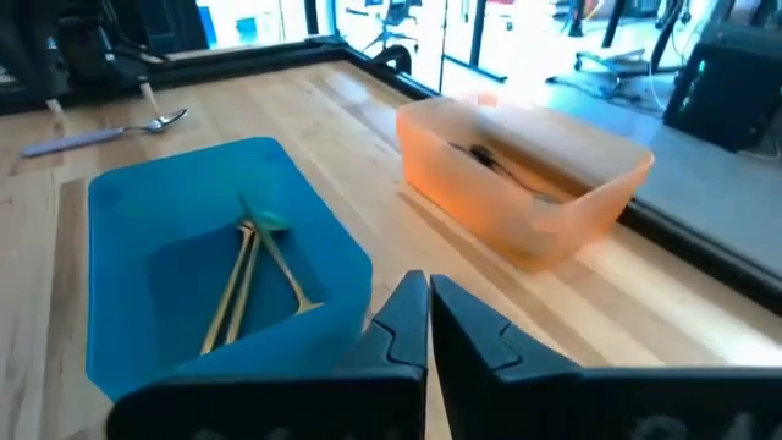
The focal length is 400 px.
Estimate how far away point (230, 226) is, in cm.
31.9
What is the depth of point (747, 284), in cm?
27.4
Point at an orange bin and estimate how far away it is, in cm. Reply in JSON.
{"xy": [533, 177], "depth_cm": 39.1}
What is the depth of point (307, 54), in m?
0.670
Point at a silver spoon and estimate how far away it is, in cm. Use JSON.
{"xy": [95, 136], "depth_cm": 44.4}
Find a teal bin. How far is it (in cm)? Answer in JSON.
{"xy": [166, 213], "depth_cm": 29.2}
